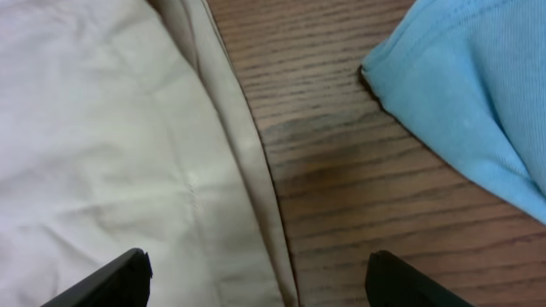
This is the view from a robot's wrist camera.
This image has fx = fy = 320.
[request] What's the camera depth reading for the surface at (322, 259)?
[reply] 16.2 centimetres or so.
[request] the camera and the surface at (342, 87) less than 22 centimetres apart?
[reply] yep
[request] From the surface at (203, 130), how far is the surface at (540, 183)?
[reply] About 15.3 centimetres, straight-line.
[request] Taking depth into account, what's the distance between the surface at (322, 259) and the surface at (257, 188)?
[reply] 4.8 centimetres or so.
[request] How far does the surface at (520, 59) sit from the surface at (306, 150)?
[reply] Estimated: 9.4 centimetres.
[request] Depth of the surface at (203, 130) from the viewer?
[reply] Approximately 16.7 centimetres.
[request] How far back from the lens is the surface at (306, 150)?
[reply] Estimated at 16.1 centimetres.
